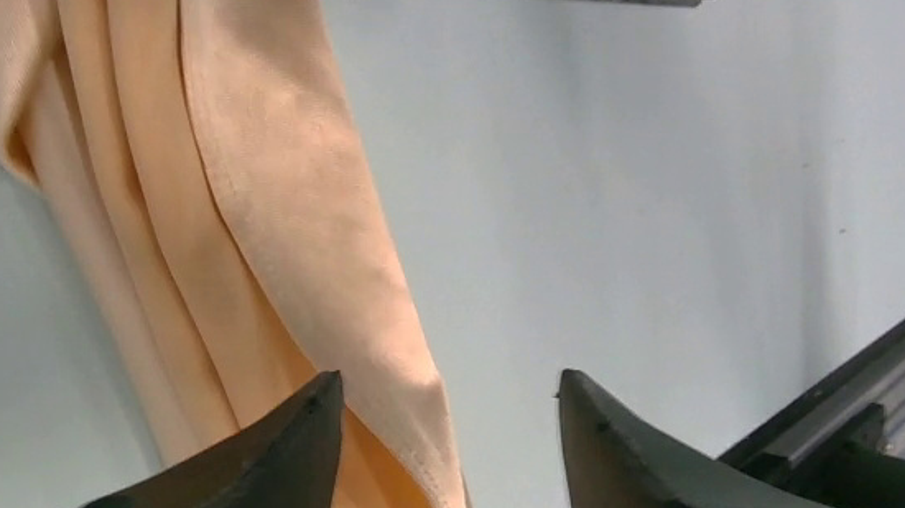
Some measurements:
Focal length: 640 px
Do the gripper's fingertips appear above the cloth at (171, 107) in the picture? No.
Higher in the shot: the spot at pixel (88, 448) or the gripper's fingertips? The gripper's fingertips.
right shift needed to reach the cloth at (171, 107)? No.
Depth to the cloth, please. 15.3 cm.
